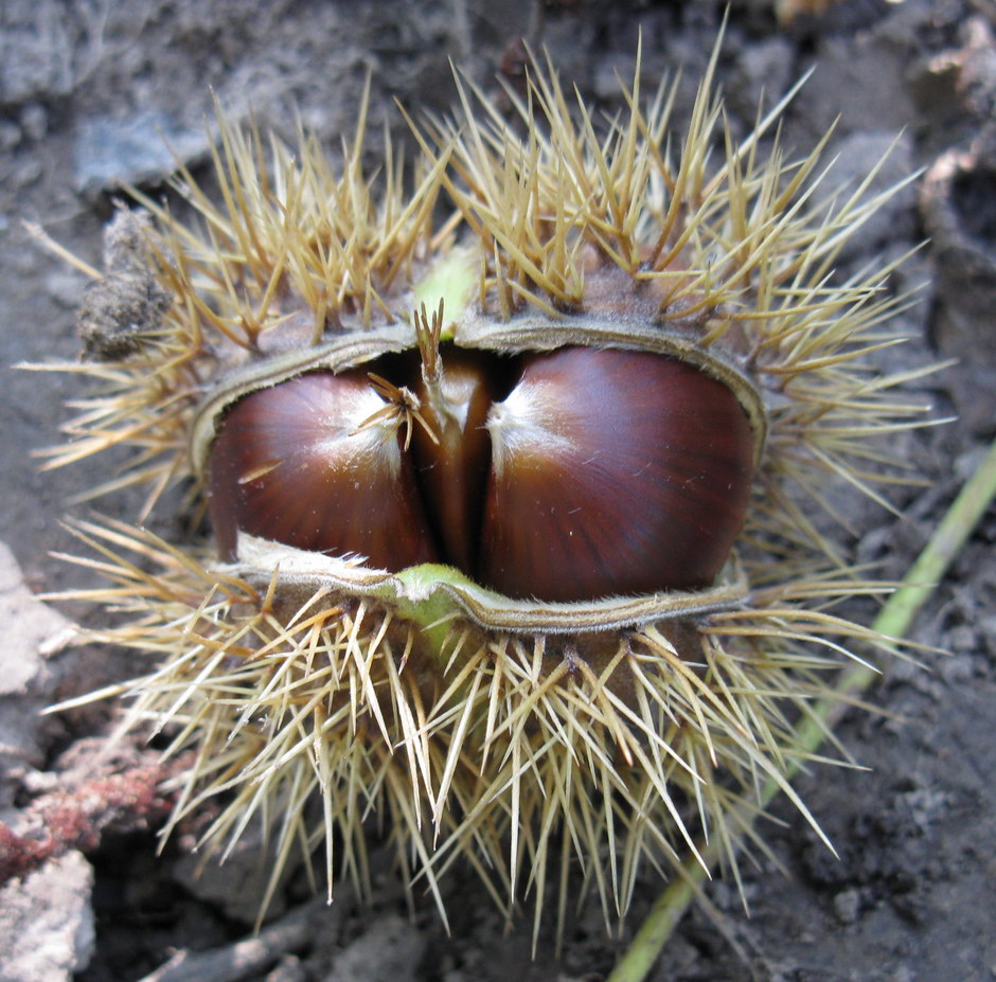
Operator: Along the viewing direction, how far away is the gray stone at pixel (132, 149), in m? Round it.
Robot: 0.16 metres
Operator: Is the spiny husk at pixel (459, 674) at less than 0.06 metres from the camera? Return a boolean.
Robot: false
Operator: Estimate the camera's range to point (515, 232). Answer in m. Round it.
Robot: 0.12 metres
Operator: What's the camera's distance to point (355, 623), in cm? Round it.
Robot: 12 centimetres
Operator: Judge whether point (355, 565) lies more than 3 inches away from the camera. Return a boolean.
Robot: true
